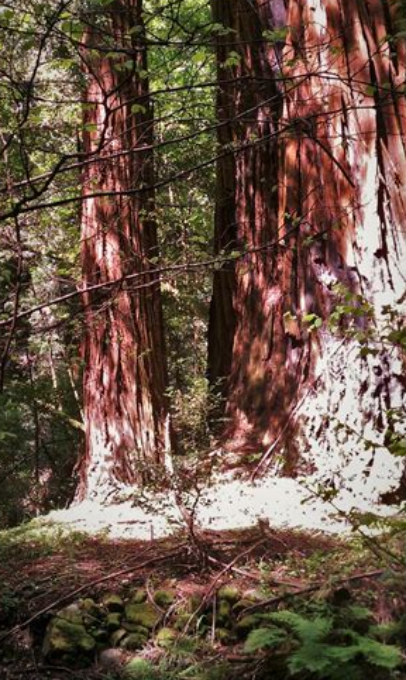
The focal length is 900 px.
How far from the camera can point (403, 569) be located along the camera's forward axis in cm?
471

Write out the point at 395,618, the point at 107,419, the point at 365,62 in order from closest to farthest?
the point at 395,618 → the point at 365,62 → the point at 107,419

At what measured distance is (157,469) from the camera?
6986mm

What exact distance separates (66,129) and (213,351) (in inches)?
177

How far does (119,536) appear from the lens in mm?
6856

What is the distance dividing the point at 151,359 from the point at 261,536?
7.77 ft

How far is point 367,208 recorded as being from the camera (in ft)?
22.5

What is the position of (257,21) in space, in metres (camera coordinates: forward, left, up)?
(8.78, -0.54, 3.17)

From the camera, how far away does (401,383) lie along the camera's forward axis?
6.61m

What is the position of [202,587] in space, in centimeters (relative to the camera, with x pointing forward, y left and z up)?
(548, 0, -146)

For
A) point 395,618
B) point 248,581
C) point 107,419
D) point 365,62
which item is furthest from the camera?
point 107,419

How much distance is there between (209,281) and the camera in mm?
11710

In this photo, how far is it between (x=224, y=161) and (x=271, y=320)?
7.99 feet

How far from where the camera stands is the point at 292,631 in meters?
4.86

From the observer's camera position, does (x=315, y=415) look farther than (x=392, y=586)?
Yes

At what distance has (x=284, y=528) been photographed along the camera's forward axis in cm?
656

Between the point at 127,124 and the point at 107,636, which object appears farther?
the point at 127,124

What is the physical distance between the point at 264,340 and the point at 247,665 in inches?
126

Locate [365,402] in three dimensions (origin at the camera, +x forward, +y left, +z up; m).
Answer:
(6.72, -1.21, -0.46)

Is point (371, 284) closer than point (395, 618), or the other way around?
point (395, 618)

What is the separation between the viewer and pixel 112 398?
26.0 feet

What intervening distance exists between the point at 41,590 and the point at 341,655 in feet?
7.03

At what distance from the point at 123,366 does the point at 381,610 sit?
3.73 meters
